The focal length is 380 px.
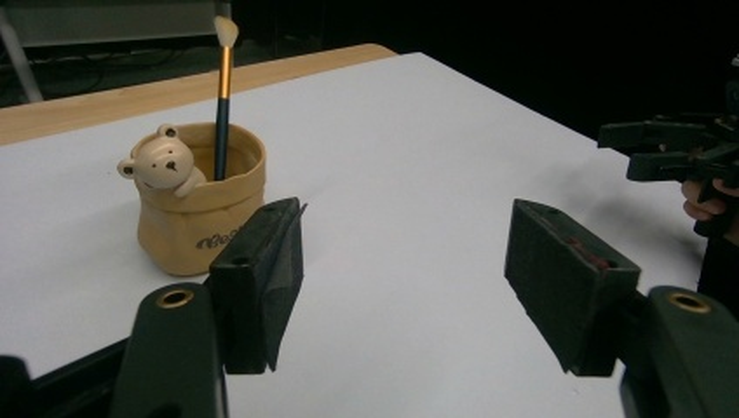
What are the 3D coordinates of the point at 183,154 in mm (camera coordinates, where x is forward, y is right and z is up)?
(199, -98, 29)

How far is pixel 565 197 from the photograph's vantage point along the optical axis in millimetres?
425

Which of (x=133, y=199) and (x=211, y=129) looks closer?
(x=211, y=129)

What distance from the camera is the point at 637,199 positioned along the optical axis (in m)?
0.453

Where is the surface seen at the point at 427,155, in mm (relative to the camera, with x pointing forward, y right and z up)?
(432, 66, 61)

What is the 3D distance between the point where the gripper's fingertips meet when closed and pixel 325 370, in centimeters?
15.1

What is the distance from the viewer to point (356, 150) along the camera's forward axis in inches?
16.19

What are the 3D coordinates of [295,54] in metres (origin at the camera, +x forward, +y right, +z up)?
(2.216, -0.438, 0.909)

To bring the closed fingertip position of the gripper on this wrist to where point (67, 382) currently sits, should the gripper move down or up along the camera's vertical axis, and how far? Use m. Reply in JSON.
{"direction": "down", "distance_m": 0.019}

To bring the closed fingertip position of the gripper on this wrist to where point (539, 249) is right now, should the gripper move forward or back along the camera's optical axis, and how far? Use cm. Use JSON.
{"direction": "back", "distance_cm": 2.8}

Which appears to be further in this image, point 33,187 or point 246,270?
point 33,187

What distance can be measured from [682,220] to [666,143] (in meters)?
0.135

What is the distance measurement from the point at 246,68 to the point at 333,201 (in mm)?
313

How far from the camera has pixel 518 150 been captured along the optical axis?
48.3 cm

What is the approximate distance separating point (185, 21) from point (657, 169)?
173.9 centimetres

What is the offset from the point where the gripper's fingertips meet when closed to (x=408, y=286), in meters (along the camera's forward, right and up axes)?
(0.176, 0.020, -0.051)

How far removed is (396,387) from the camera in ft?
0.757

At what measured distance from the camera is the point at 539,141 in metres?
0.513

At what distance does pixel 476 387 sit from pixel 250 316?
214mm

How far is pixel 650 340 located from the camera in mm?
61

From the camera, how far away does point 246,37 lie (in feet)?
7.101

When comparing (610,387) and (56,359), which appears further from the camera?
(610,387)

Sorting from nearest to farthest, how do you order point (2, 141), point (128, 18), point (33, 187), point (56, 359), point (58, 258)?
1. point (56, 359)
2. point (58, 258)
3. point (33, 187)
4. point (2, 141)
5. point (128, 18)

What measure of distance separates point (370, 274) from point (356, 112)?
25.0 centimetres

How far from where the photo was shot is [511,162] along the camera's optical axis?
1.502ft

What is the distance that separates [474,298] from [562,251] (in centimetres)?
22.9

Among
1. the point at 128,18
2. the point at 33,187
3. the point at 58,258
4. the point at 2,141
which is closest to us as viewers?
the point at 58,258
